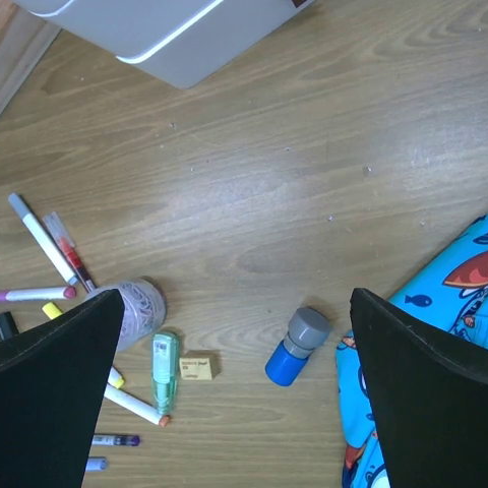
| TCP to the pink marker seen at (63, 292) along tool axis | 15.4 centimeters. |
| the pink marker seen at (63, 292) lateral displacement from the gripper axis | Left by 19.1 centimeters. |
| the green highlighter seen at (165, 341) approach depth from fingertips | 9.6 centimeters. |
